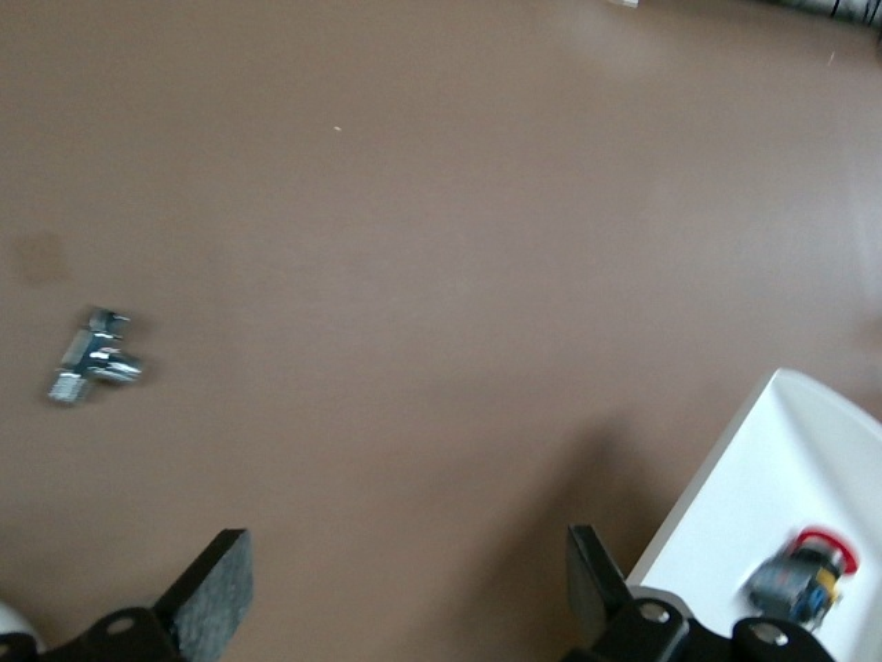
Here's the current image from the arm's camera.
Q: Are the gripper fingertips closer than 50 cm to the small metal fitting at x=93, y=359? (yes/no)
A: yes
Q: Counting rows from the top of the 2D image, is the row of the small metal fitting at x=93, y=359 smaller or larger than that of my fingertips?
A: smaller
